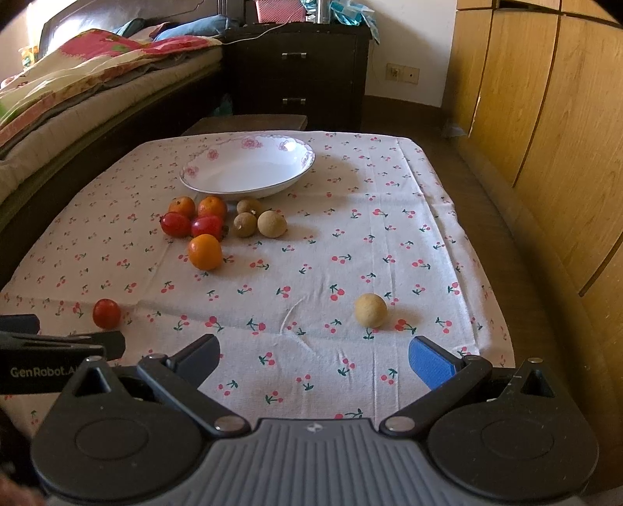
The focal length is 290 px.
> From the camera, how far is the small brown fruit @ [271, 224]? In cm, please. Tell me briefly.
In this image, the depth of the small brown fruit @ [271, 224] is roughly 29.1 cm.
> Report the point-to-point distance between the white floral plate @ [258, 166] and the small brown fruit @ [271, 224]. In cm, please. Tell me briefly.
The distance from the white floral plate @ [258, 166] to the small brown fruit @ [271, 224] is 16.3 cm.
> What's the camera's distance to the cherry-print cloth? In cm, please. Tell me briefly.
In this image, the depth of the cherry-print cloth is roughly 32.6 cm.
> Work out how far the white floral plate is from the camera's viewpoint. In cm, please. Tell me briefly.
The estimated depth of the white floral plate from the camera is 40.6 cm.
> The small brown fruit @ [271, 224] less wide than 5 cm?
yes
